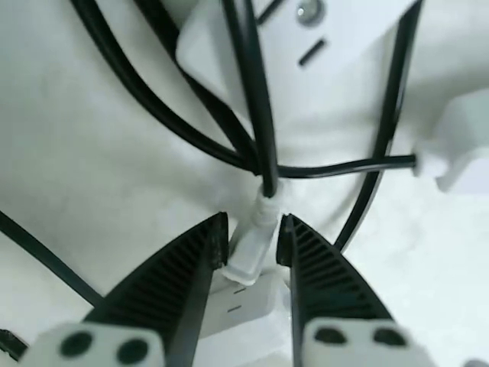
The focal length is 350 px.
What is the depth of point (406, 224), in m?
0.135
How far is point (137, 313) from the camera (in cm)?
8.5
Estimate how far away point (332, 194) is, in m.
0.125
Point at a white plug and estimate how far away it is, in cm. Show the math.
Location: (454, 157)
Opposite edges: (451, 101), (451, 192)
Span in the image = 192 - 101 = 91 px
Actual span: about 2.6 cm
Depth = focal length * actual span / span in the image = 350 * 2.6 / 91 = 10.0 cm
